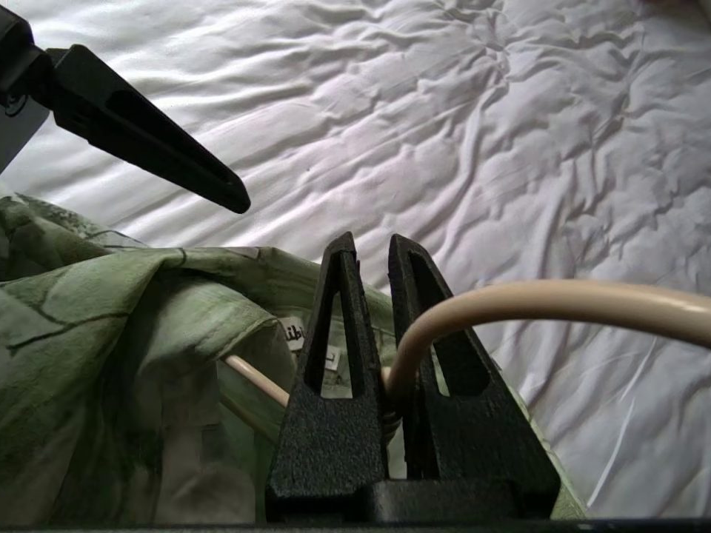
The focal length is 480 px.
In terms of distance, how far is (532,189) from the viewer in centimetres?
60.8

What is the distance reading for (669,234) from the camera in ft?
2.091

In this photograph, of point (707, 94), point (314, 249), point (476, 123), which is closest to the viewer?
point (314, 249)

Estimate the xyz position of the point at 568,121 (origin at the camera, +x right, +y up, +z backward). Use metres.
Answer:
(0.285, 0.196, -0.647)

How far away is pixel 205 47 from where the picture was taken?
55.1 centimetres

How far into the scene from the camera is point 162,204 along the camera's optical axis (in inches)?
19.71

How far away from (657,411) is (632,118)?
393 millimetres

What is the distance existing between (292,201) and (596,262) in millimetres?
385

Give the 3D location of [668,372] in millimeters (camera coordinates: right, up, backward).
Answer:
(377, -128, -585)

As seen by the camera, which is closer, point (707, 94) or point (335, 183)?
point (335, 183)

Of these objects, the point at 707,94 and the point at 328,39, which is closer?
the point at 328,39

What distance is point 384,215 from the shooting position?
22.01 inches

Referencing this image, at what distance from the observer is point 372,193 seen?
0.562 m

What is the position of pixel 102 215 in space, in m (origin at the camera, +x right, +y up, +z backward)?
(-0.264, 0.054, -0.485)

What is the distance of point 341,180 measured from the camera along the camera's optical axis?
0.557 m

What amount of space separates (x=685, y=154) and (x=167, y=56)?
695mm

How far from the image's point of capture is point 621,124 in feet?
2.186

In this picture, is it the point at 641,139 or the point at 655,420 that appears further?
the point at 641,139

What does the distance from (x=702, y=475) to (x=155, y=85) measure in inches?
30.50

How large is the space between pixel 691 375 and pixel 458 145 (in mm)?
401

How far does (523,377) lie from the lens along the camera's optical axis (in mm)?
543

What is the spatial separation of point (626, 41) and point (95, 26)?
716mm

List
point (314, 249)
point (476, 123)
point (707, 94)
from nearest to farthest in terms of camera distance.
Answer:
point (314, 249) < point (476, 123) < point (707, 94)
